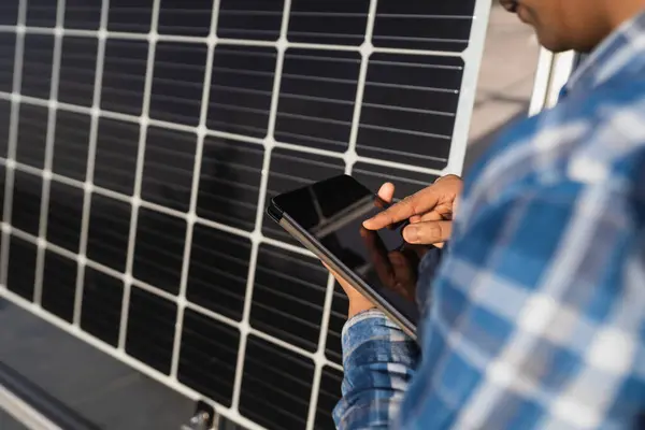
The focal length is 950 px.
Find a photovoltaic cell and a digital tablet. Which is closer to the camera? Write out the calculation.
Photovoltaic cell: at (288, 297), depth ~ 137.8 cm
Digital tablet: at (353, 242), depth ~ 102.2 cm
Compare the depths: 102.2 < 137.8
Answer: digital tablet
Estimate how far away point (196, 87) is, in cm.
146.5
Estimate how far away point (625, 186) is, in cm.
60.5
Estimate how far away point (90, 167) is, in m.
1.633
